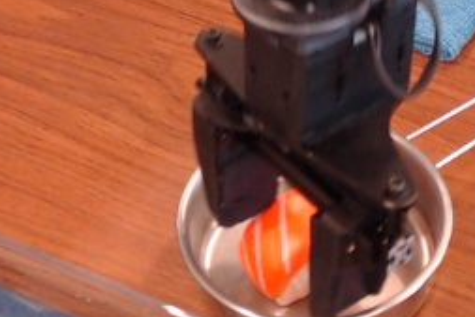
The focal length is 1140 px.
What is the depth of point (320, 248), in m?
0.345
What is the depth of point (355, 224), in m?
0.334
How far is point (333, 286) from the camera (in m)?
0.349
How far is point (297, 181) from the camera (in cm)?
36.0
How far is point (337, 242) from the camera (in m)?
0.335
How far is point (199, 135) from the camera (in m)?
0.381
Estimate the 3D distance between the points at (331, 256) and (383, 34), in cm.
6.8
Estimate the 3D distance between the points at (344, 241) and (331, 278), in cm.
1.9
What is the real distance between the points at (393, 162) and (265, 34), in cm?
5.5
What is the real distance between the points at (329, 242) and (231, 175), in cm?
6.5
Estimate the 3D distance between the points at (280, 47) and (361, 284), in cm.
9.2
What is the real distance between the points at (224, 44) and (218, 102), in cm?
1.9
